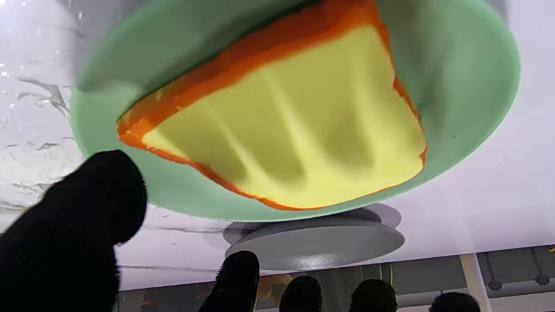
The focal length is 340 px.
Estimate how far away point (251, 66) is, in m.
0.108
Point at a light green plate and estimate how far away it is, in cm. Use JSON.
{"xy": [453, 45], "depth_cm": 10.9}
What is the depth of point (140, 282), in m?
0.569
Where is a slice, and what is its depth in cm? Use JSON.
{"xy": [290, 120], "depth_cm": 13.5}
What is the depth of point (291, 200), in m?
0.206
